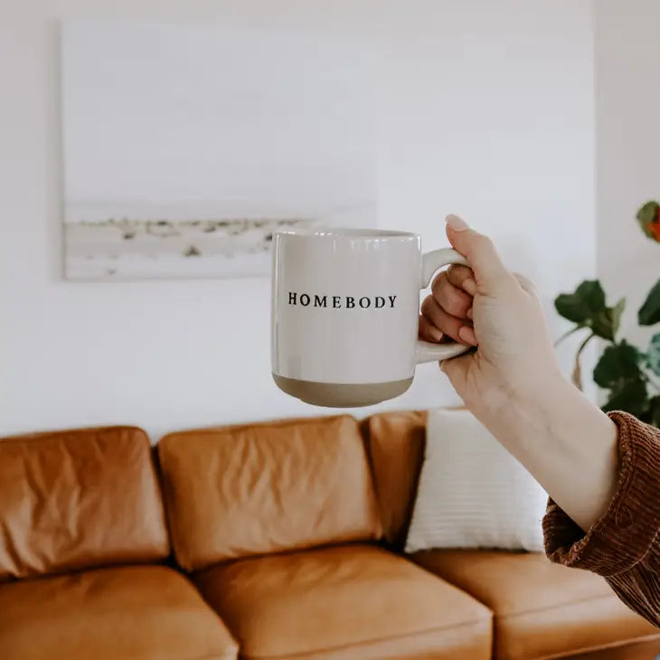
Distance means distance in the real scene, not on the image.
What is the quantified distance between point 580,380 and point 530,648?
1.16m

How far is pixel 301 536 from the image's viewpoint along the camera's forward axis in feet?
8.83

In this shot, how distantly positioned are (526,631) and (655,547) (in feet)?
5.10

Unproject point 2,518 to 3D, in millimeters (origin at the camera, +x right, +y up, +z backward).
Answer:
(-868, -499, -2449)

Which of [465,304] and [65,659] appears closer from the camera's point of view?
[465,304]

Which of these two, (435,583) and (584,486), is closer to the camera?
(584,486)

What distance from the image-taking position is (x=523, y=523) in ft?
8.63

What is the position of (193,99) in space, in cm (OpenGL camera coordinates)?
(-41, 70, -281)

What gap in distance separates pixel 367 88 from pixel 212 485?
1.37m

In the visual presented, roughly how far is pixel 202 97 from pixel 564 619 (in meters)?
1.81

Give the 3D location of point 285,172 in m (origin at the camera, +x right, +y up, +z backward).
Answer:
(-0.14, 0.50, -2.95)

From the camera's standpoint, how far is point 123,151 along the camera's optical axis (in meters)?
2.75

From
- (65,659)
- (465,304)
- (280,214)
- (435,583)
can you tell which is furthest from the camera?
(280,214)

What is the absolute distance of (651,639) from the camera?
8.07 feet

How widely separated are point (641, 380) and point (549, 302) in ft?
1.72

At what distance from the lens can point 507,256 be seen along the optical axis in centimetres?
326

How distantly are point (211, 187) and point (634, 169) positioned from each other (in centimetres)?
156

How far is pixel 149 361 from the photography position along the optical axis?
2838mm

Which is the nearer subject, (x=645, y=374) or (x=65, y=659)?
(x=65, y=659)

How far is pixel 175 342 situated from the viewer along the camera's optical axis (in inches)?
113

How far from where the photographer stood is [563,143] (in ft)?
11.1

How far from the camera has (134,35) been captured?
8.93 feet

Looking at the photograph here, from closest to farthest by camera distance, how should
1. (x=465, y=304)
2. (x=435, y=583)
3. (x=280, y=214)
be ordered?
(x=465, y=304) → (x=435, y=583) → (x=280, y=214)
